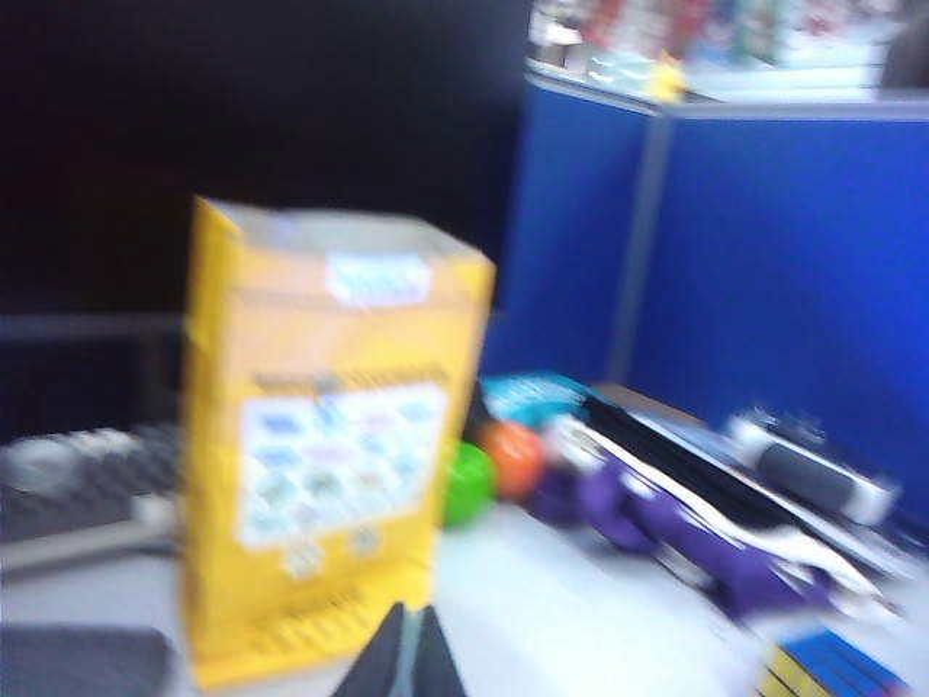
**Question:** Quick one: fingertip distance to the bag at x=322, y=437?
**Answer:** approximately 0.276 m

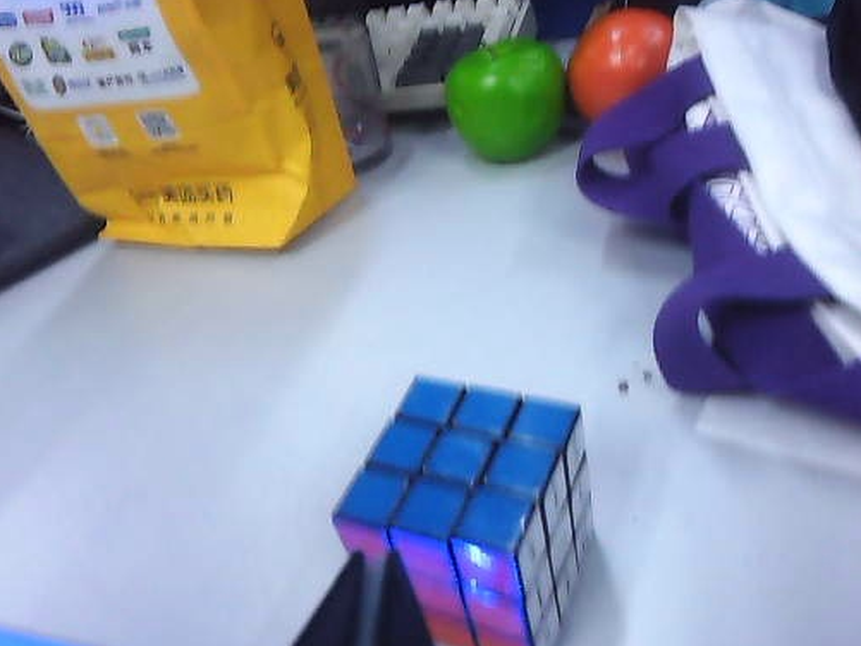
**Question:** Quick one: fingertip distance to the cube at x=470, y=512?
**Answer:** approximately 0.124 m

